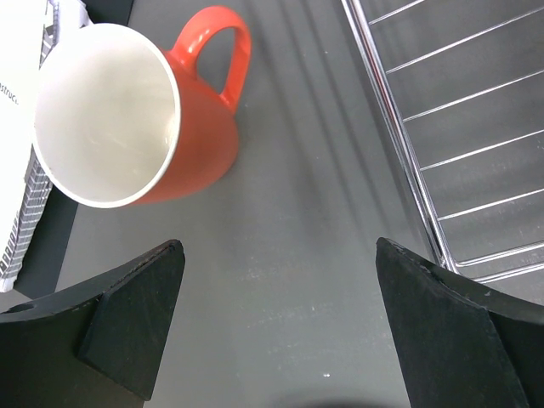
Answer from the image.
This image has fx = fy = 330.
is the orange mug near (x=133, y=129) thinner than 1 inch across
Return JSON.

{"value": false}

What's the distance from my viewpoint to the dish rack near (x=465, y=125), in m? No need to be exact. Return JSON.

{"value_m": 0.20}

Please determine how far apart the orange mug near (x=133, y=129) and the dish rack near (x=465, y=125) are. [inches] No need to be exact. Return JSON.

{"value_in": 8}

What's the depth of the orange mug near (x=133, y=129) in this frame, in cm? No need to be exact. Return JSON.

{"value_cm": 22}

